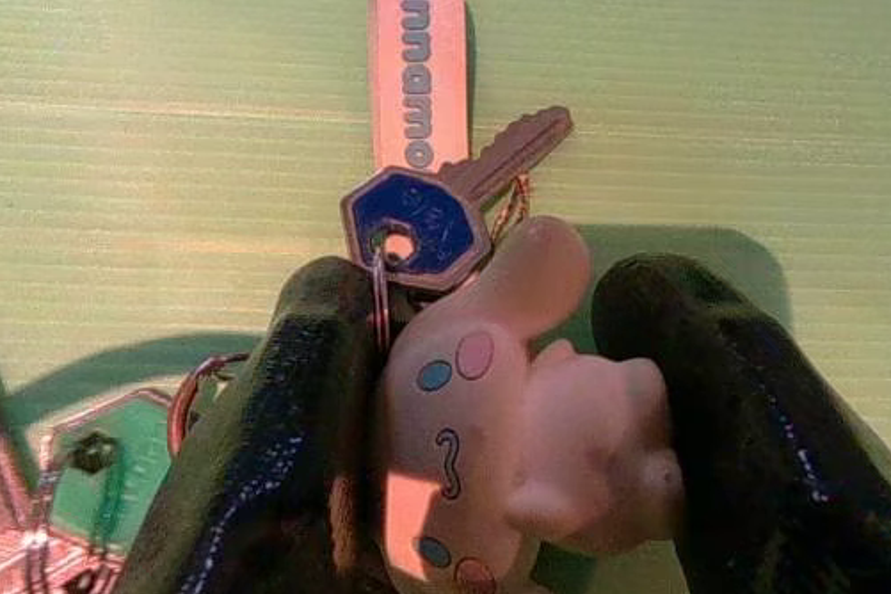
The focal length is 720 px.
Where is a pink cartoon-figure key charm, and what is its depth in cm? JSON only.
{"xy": [513, 449], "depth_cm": 7.7}
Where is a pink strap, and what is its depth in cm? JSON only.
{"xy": [418, 16], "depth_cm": 11.7}
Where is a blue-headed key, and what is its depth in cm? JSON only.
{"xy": [429, 208], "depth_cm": 10.7}
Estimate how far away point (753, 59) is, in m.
0.135
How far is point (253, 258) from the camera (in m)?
0.116
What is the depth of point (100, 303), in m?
0.111
